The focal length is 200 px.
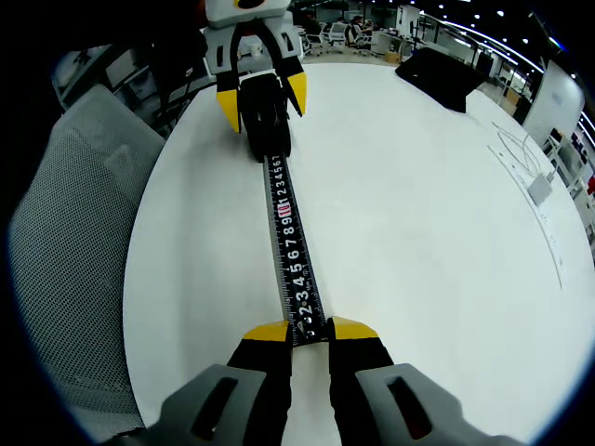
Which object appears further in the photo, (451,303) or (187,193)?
(187,193)

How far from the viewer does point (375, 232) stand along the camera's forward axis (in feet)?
0.513

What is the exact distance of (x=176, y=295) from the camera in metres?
0.138

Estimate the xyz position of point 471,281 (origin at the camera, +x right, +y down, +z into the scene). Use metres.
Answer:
(0.150, 0.047, 0.127)

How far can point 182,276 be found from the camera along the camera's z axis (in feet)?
0.480

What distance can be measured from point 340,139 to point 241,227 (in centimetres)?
15.4

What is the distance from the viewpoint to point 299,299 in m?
0.126

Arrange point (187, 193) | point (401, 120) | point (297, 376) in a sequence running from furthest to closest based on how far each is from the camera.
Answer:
point (401, 120), point (187, 193), point (297, 376)

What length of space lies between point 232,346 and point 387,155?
240mm

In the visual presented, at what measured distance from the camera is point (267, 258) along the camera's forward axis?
0.151m

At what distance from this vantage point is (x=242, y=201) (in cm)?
18.1

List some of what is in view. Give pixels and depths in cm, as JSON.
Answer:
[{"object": "blade", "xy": [289, 242], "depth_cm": 14.7}]

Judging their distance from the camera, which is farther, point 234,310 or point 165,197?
point 165,197

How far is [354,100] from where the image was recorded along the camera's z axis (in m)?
0.278

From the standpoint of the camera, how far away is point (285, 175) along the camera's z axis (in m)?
0.180

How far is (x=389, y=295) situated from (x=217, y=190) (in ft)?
0.616

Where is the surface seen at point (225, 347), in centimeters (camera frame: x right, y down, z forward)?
(-5.9, 8.8, 11.7)

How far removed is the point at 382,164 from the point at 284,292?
163mm
